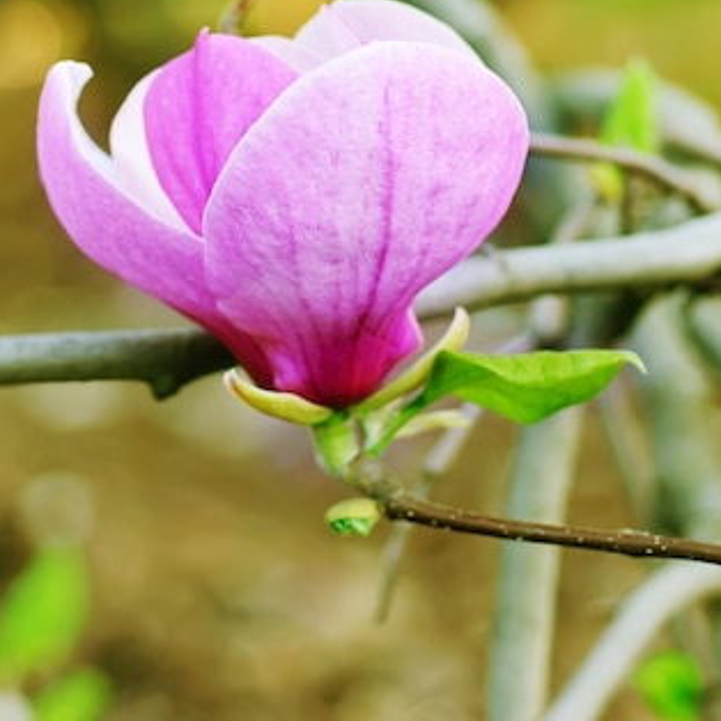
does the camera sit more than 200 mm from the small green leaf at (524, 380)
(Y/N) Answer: Y
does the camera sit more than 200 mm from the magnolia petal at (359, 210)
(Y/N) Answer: Y
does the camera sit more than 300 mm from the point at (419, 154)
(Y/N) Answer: Y
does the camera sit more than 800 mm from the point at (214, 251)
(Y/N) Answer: N
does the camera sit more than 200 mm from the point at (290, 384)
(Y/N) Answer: Y
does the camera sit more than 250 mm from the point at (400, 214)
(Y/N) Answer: Y
